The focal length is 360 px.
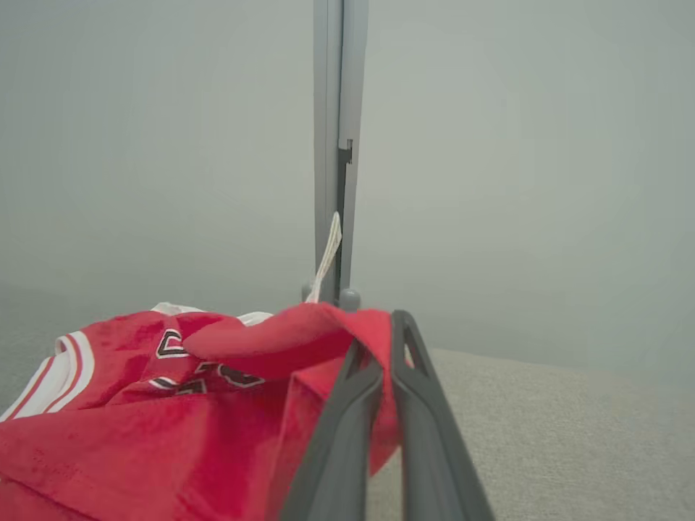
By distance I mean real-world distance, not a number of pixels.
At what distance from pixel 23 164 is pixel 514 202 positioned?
0.847 meters

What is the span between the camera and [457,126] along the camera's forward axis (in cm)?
50.9

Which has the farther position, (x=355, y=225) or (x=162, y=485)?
(x=355, y=225)

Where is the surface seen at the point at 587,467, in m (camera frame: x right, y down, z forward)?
(0.173, 0.149, 0.230)

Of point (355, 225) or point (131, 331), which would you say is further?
point (355, 225)

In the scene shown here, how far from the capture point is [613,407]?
0.948ft

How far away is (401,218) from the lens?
0.586 m

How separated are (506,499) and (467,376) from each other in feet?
0.388

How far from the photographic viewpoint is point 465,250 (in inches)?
22.93

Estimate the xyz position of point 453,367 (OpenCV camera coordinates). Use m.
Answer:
(0.102, 0.103, 0.330)

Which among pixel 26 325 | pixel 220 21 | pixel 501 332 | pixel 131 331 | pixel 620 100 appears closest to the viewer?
pixel 131 331

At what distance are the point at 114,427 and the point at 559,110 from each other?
0.576 meters

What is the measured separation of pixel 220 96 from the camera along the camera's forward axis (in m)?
0.563

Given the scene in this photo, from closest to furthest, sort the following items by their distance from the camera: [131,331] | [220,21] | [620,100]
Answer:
[131,331] < [620,100] < [220,21]

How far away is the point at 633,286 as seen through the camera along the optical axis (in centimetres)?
53.8

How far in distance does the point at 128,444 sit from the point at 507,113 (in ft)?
1.771

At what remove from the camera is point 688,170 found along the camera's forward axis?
0.453 m

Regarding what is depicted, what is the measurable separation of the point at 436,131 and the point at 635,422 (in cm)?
42.4

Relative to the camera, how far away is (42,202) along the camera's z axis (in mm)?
714

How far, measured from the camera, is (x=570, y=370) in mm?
333

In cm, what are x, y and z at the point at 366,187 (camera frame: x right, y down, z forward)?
(3.2, -11.6, 57.8)

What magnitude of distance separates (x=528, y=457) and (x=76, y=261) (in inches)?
34.43

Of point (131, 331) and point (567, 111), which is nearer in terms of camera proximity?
point (131, 331)
